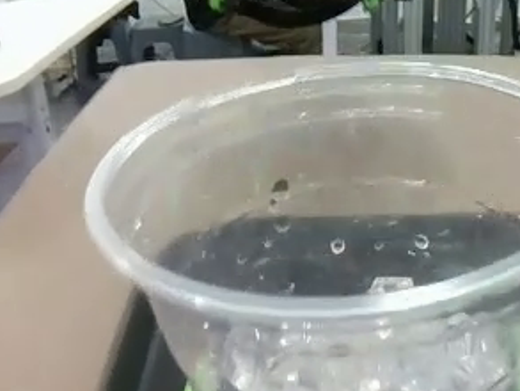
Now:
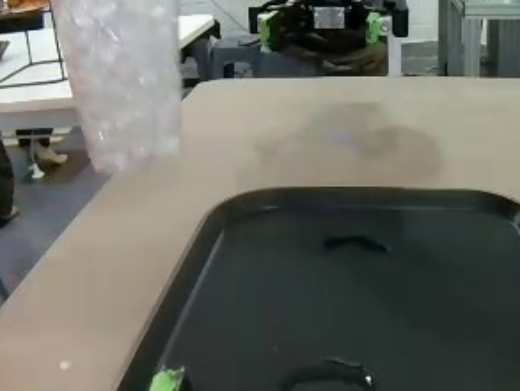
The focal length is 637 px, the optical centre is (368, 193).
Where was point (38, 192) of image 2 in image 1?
out of view
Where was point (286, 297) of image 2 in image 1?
out of view
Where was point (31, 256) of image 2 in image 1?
out of view
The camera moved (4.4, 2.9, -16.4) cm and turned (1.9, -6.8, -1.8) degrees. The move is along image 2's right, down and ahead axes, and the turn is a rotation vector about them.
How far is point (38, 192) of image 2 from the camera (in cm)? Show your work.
In image 1: out of view, so can't triangulate
Estimated depth ≈ 263.4 cm
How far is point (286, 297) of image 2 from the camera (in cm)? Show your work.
In image 1: out of view, so can't triangulate
Estimated depth ≈ 42.9 cm
